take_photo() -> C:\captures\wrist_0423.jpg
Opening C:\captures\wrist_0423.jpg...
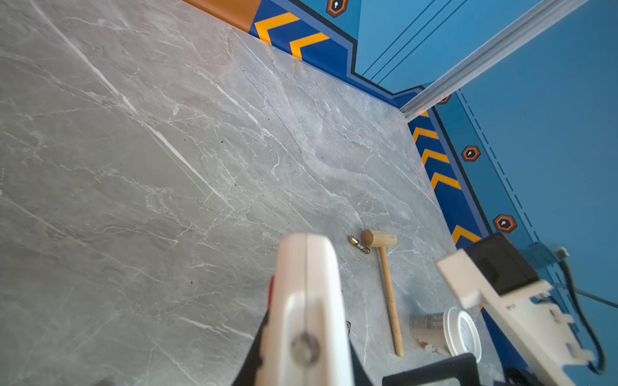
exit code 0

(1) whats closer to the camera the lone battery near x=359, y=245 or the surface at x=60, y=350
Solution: the surface at x=60, y=350
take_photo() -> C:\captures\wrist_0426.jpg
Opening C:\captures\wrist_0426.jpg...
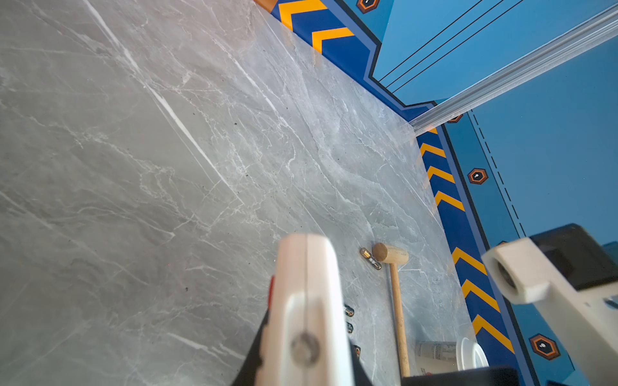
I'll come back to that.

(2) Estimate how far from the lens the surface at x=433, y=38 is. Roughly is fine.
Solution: 49 centimeters
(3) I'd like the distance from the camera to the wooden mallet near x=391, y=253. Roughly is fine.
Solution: 34 centimeters
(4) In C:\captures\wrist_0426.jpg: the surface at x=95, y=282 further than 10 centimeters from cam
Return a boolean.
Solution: true
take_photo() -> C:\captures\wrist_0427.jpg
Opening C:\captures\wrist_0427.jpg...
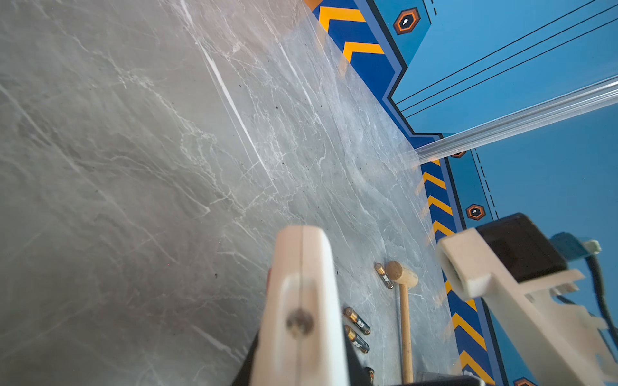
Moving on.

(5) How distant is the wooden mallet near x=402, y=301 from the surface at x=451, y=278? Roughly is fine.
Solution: 24 centimeters
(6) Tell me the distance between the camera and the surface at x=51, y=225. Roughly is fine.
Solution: 10 centimeters
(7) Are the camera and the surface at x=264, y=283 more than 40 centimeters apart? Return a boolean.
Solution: false
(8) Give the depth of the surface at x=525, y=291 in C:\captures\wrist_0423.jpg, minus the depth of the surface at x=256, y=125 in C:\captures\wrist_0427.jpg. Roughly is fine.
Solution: -8 centimeters
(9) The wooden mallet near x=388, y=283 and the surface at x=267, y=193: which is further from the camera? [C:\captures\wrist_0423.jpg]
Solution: the wooden mallet near x=388, y=283
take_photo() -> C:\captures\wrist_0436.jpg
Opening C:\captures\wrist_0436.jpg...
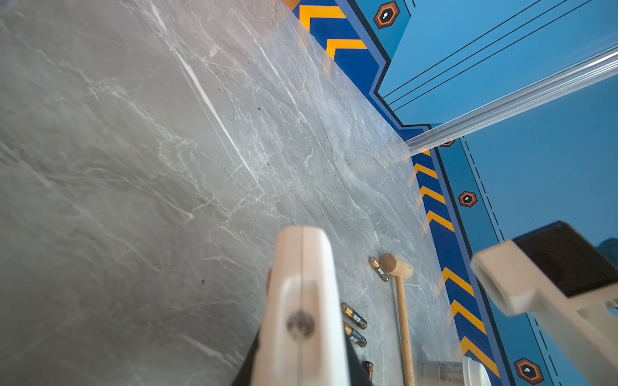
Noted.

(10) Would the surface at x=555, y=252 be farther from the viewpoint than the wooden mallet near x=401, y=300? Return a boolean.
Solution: false
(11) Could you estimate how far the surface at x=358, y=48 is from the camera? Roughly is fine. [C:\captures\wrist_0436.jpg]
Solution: 47 centimeters
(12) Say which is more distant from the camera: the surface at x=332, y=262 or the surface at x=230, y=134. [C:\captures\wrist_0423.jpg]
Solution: the surface at x=230, y=134
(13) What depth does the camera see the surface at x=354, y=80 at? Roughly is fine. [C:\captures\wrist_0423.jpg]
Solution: 61 centimeters
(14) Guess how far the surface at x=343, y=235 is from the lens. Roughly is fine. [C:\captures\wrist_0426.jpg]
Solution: 32 centimeters
